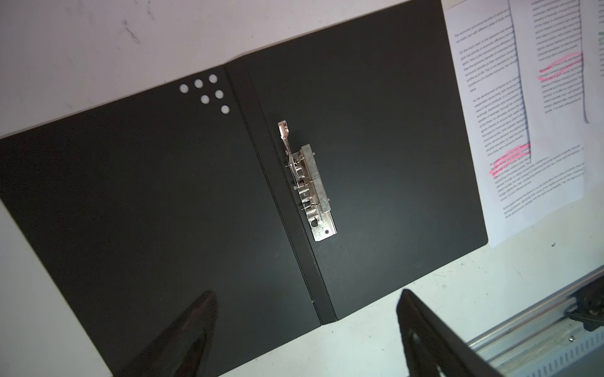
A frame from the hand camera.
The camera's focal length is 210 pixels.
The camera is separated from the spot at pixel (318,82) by 0.230 m.
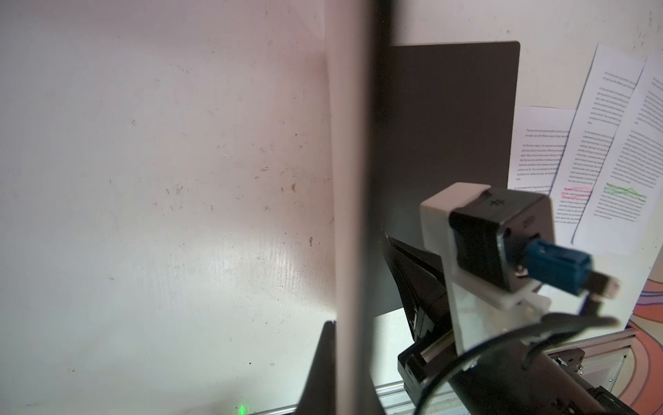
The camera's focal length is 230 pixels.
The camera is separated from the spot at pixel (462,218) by 0.101 m.
